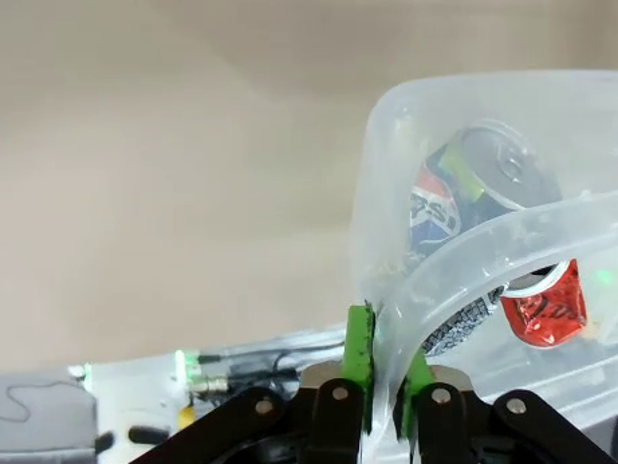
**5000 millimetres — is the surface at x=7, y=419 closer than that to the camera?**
yes

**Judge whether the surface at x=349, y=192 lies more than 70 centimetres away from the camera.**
no

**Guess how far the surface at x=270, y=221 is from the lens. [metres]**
about 0.386 metres

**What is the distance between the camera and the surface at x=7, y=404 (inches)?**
about 86.5 inches

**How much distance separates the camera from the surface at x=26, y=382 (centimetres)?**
about 208.8 centimetres

